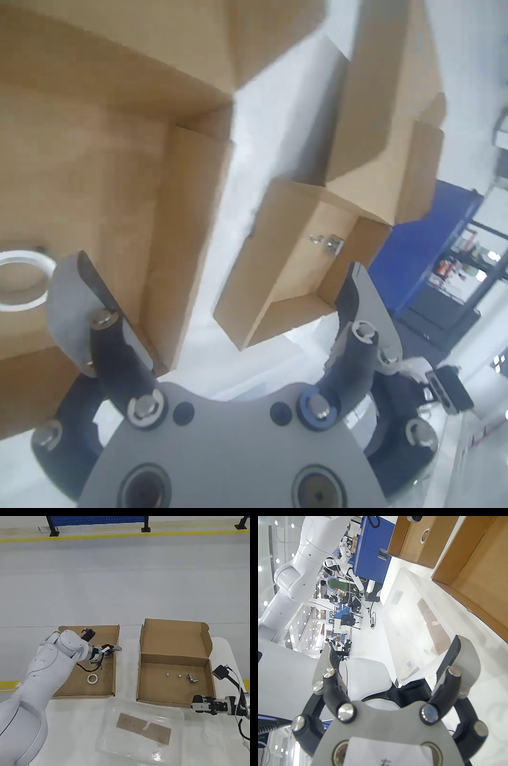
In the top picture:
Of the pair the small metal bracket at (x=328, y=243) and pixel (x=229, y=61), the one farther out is the small metal bracket at (x=328, y=243).
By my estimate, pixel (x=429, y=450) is 6.5 cm from the camera.
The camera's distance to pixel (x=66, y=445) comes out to 5.7 cm.
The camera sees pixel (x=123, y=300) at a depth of 21.1 cm.
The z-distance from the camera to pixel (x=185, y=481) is 4.4 cm.
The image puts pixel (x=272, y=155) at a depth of 24.8 cm.
